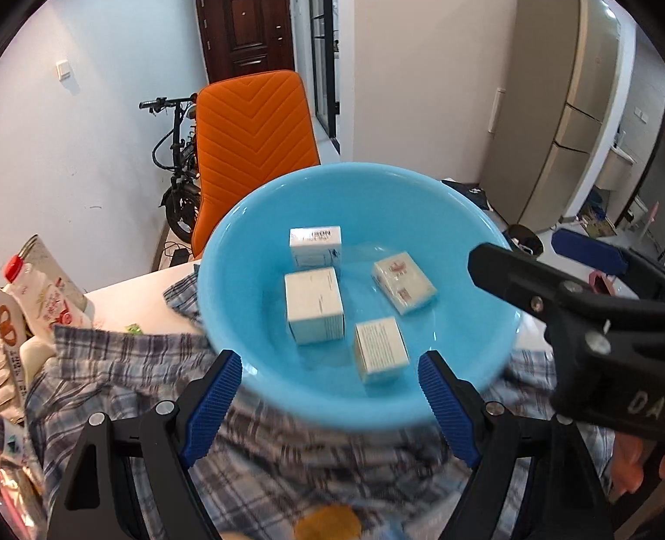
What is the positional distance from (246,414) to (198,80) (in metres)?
3.46

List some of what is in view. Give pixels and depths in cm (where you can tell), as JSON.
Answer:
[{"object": "printed box", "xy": [380, 351], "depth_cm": 23.7}, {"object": "bicycle", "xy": [174, 162], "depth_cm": 118.1}, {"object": "orange chair", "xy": [254, 131], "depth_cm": 74.8}, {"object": "milk bottle", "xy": [39, 292]}, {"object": "light blue basin", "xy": [244, 266], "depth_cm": 26.9}, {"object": "plaid cloth", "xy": [126, 375], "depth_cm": 24.9}]

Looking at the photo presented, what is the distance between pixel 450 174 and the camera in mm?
1604

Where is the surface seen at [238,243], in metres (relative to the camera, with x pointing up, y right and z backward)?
(0.027, -0.096, -0.263)

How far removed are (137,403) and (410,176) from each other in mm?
441

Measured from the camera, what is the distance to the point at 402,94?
113.6cm

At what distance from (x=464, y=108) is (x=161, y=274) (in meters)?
1.67

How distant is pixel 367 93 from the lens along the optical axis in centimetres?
111.6

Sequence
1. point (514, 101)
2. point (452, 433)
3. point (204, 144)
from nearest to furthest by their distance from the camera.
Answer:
point (452, 433) < point (204, 144) < point (514, 101)

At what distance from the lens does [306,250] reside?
0.946 ft

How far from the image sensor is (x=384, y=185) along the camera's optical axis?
0.33 m

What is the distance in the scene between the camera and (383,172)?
1.050 feet

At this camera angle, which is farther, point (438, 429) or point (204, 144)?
point (204, 144)

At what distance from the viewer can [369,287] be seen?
345 millimetres

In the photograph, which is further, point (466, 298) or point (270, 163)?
point (270, 163)

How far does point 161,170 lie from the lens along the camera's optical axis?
58.39 inches

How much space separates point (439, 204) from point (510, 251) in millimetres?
240

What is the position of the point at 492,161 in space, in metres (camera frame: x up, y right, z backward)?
(0.728, 1.057, -1.444)
